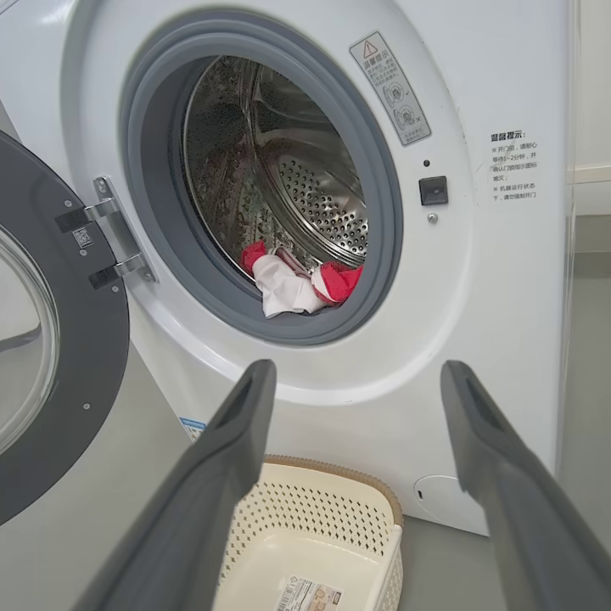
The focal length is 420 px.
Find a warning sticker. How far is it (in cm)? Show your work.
Position in the image: (373, 56)
Edges: (364, 39), (420, 139)
Span in the image = √((420 − 364)² + (139 − 39)²) = 115 px
Physical span ≈ 7.9 cm
Distance = focal length × physical span ÷ span in the image = 420 × 7.9 ÷ 115 = 28.9 cm
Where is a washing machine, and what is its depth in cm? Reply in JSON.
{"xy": [37, 261], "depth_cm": 42.3}
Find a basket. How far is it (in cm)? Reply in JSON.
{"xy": [313, 554], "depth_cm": 53.6}
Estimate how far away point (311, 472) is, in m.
0.514
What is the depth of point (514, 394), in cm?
36.2
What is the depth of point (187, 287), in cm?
50.1
